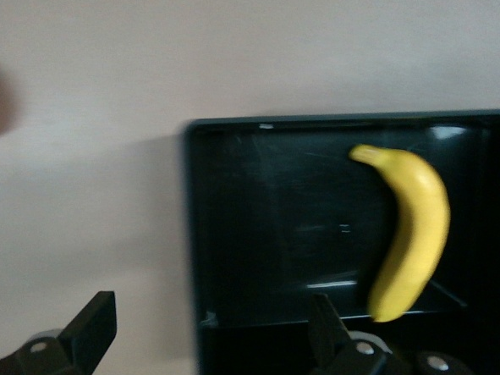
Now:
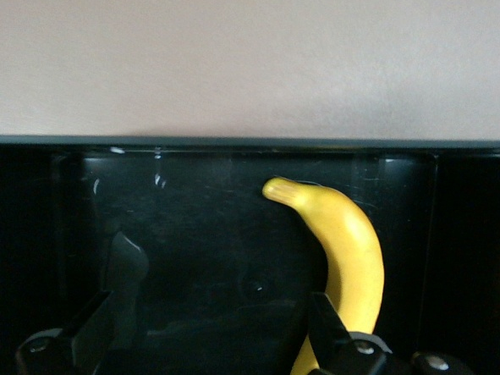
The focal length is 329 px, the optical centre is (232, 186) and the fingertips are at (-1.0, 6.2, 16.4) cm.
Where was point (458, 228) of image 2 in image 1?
out of view
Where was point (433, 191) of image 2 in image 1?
[482, 150]
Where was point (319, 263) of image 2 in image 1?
[391, 209]
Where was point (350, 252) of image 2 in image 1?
[421, 197]
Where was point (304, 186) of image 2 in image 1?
[383, 150]
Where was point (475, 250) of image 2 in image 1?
out of view
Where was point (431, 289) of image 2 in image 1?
[483, 228]
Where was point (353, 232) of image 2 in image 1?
[423, 182]
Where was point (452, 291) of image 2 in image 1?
out of view
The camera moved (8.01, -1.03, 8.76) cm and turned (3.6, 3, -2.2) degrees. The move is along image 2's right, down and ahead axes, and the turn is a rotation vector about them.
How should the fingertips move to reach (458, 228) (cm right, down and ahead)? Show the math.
Match in image 1: out of view, so can't triangulate
Depth ~ 25.0 cm
Right of the camera ~ 17.3 cm
Down from the camera ~ 3.3 cm
Offset = (right, down, depth) - fingertips = (17.3, 3.3, 25.0) - (-1.0, 6.2, 16.4) = (18.3, -2.9, 8.6) cm
Between the fingers? no
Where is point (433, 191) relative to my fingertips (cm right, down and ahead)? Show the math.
Match in image 1: (482, 150)
Lens distortion: small, but there's too little parallax to triangulate reliably
Depth ~ 27.2 cm
Right of the camera ~ 16.8 cm
Down from the camera ~ 0.4 cm
Offset = (right, down, depth) - fingertips = (16.8, 0.4, 27.2) - (-1.0, 6.2, 16.4) = (17.8, -5.8, 10.8) cm
Between the fingers? no
